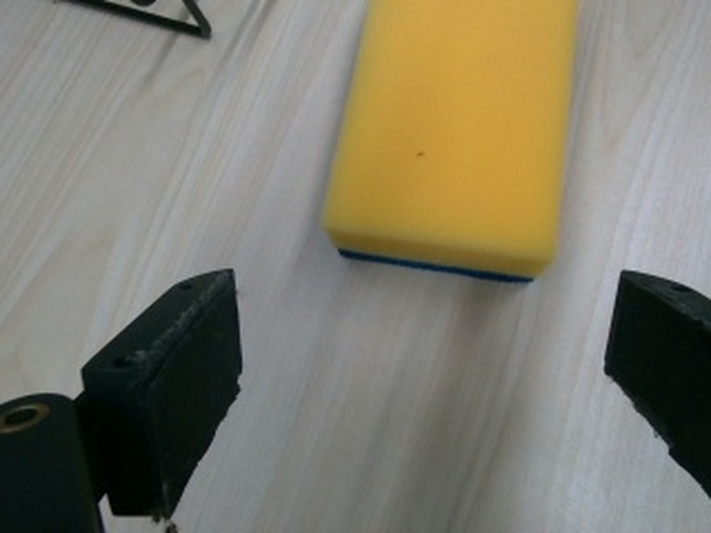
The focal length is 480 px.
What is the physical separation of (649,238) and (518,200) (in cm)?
6.2

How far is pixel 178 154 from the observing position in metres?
0.198

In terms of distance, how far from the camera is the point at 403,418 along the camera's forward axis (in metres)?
0.160

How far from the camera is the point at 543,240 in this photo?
0.437 feet

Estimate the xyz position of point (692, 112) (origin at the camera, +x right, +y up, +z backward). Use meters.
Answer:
(0.125, 0.058, -0.171)

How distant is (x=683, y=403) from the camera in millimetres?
74

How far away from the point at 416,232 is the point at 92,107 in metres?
0.158

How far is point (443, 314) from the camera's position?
16.7cm

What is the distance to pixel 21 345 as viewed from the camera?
187mm

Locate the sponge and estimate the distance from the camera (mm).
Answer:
[456, 134], 144 mm

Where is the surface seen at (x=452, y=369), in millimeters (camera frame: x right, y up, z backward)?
(33, -35, -161)

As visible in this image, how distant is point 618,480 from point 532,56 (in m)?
0.136

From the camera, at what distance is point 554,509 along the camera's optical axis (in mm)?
146

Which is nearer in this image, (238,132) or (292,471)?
(292,471)

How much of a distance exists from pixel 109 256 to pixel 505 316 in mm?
150

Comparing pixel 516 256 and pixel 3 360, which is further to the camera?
pixel 3 360

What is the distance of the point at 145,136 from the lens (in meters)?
0.203

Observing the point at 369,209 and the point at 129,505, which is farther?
the point at 369,209
